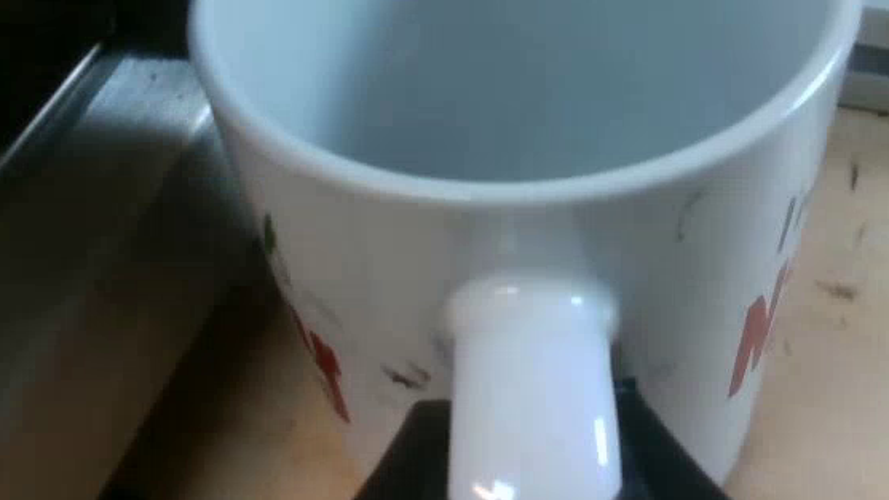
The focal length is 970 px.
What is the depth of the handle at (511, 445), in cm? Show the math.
Real span ≈ 1.6 cm
Edges: (449, 450), (619, 439)
Span in pixels = √((619 - 449)² + (450 - 439)²) = 170 px
Depth = focal length · real span / span in pixels = 970 · 1.6 / 170 = 9.1 cm
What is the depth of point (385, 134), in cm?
16.9
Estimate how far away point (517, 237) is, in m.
0.102
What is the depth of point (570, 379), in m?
0.096
